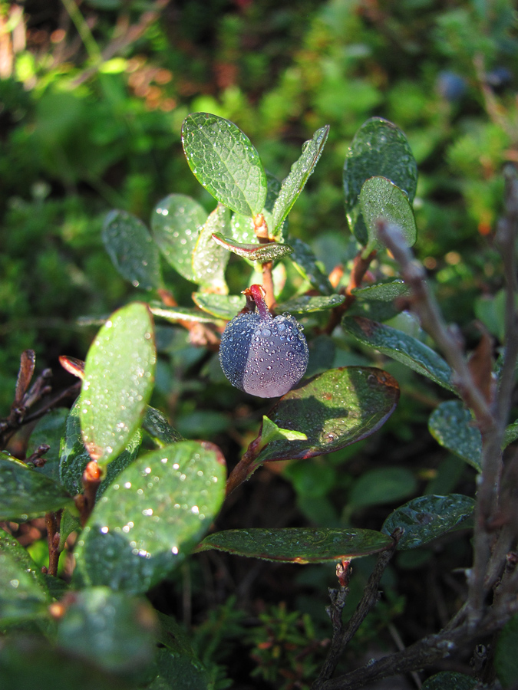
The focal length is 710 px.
What's the distance to the green leaf at [298, 544] from the camera position (centimeters)?
6.3 centimetres
How big is the green leaf at [298, 544] along its longest side (centimeters)?
1.7 centimetres
Tell me how far into the scene the blueberry at [263, 349] sits, measured from the camera. I need it in centimeters.
6.6 centimetres
Planning a pinch grasp on the blueberry at [263, 349]: how wide is it (centimeters)?
0.8 centimetres
